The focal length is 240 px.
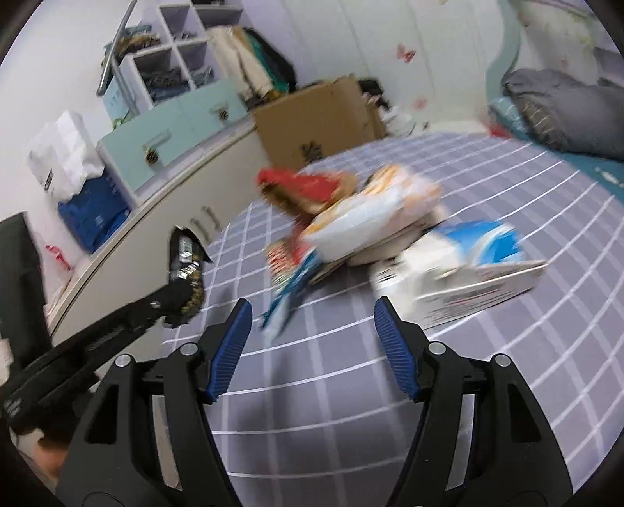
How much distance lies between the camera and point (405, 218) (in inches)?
6.84

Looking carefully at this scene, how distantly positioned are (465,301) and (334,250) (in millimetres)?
94

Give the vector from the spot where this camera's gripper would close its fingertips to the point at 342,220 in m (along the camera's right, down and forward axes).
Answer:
(0.017, -0.049, 0.017)

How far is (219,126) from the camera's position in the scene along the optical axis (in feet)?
3.140

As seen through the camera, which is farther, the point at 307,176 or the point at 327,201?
the point at 307,176

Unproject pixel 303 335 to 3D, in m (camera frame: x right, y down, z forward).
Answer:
(-0.008, 0.072, 0.174)

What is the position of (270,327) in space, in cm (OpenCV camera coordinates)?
(-3.5, 7.1, 18.7)

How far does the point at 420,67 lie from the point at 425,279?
1571 mm

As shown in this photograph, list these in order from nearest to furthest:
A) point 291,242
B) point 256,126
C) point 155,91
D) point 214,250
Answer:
point 291,242 < point 214,250 < point 155,91 < point 256,126

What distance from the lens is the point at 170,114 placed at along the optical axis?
0.727 m

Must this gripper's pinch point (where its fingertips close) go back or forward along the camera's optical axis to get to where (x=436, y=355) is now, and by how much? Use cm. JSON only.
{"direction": "back", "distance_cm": 6.2}

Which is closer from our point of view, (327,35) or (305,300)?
(305,300)

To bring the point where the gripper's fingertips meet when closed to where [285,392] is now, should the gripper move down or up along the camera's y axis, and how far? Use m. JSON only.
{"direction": "down", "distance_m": 0.067}

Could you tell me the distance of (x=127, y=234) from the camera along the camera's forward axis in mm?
548

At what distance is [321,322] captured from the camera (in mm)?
178

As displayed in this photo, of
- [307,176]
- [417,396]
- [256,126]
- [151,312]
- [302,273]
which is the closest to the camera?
[417,396]

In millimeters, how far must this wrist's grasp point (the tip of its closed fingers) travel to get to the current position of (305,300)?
74

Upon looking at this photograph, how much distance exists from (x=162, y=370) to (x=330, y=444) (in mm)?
105

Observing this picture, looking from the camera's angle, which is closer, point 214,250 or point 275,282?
point 275,282

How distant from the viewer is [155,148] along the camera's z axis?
2.288 feet

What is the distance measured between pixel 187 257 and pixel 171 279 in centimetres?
2.3

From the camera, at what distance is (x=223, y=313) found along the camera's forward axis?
0.738ft

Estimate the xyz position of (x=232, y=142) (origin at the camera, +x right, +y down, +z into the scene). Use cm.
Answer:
(-34.4, -41.7, 91.9)

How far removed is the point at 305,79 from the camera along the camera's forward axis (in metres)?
1.316

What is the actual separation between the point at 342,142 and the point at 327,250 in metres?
0.914

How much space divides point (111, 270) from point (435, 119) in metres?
1.812

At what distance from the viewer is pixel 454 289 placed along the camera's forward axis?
12.7cm
